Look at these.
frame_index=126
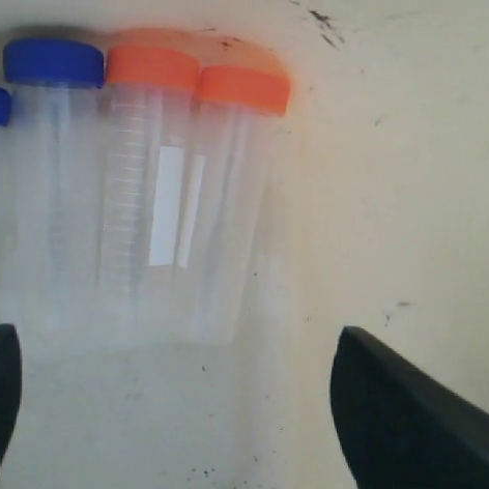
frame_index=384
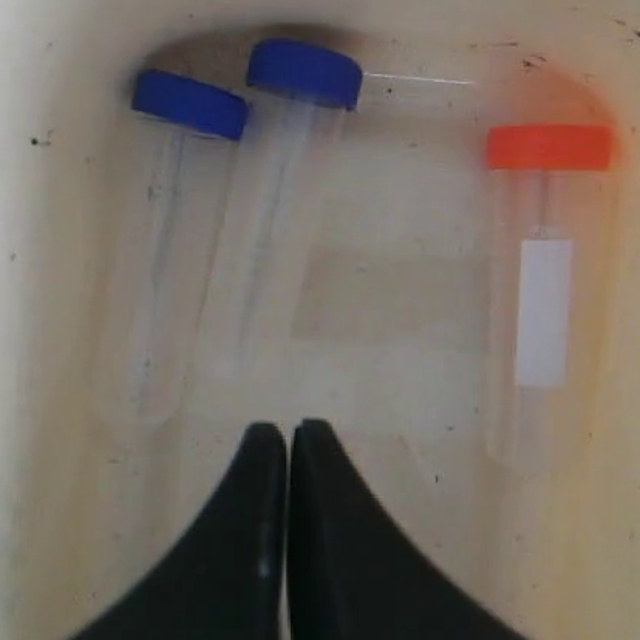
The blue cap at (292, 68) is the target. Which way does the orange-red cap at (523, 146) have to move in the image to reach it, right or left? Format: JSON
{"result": "left"}
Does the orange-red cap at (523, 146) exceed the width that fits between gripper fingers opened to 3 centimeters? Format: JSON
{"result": false}
